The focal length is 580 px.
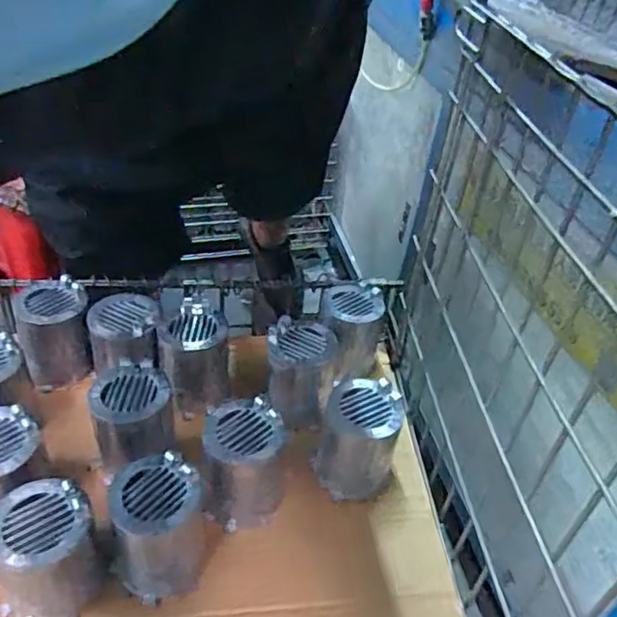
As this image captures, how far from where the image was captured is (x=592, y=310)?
63.5cm

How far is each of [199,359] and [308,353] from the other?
0.14 m

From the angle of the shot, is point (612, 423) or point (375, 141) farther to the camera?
point (375, 141)

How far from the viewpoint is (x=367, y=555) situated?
0.64 m

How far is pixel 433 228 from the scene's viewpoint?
72.8 centimetres

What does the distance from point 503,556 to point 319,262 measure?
3.923ft

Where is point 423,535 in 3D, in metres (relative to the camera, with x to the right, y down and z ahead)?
(0.129, 0.254, 0.657)

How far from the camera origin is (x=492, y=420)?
569 millimetres

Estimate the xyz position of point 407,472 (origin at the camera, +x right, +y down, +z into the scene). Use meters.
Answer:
(0.121, 0.201, 0.717)

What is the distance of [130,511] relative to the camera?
54.4cm

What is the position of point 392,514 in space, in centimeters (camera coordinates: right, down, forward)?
(9.8, 24.0, 68.4)

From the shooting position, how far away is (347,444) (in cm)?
64.3

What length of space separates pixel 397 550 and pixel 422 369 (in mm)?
221

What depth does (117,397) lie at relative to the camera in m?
0.65

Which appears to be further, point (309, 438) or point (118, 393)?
point (309, 438)

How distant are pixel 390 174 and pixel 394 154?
4.7cm

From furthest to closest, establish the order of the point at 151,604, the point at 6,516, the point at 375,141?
1. the point at 375,141
2. the point at 151,604
3. the point at 6,516

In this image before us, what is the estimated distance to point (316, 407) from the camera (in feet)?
2.47

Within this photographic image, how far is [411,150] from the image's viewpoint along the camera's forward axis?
1.09 meters

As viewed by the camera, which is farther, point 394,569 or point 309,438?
point 309,438

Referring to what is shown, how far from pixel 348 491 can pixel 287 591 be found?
12.9 centimetres

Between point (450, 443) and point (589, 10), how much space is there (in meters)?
0.66

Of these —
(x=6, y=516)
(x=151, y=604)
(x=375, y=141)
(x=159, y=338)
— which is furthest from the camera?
(x=375, y=141)
